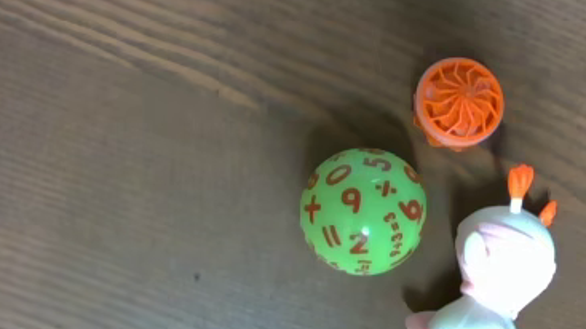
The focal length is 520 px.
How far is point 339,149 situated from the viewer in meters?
0.312

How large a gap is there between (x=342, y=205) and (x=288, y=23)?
13.9 cm

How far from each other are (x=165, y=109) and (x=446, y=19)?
18.1 cm

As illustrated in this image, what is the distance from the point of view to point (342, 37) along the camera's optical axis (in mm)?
326

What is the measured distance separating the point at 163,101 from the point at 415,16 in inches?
6.39

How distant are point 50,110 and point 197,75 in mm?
84

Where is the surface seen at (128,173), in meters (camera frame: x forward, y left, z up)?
(0.313, 0.091, -0.006)

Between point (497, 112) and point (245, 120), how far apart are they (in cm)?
14.8

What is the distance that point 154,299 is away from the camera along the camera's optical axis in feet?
0.978

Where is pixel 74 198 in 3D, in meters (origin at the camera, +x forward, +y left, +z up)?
(0.311, 0.120, -0.020)

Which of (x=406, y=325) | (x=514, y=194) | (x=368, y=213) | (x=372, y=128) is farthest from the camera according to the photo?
(x=372, y=128)

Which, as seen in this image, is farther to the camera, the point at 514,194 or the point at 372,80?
the point at 372,80

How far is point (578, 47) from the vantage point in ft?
1.050

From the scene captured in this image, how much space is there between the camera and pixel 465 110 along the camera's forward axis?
288 mm

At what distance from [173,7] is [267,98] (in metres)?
0.079

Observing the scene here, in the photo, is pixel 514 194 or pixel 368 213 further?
pixel 514 194

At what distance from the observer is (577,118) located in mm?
310

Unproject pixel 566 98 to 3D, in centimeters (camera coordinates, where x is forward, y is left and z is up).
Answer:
(31.3, -17.5, 4.3)

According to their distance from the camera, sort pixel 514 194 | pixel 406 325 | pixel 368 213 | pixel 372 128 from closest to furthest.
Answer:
pixel 368 213
pixel 514 194
pixel 406 325
pixel 372 128

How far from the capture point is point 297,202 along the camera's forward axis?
0.306 m

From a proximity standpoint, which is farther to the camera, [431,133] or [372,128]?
[372,128]

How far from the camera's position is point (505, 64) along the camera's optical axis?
31.9 cm

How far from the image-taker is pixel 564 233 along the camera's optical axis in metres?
0.296
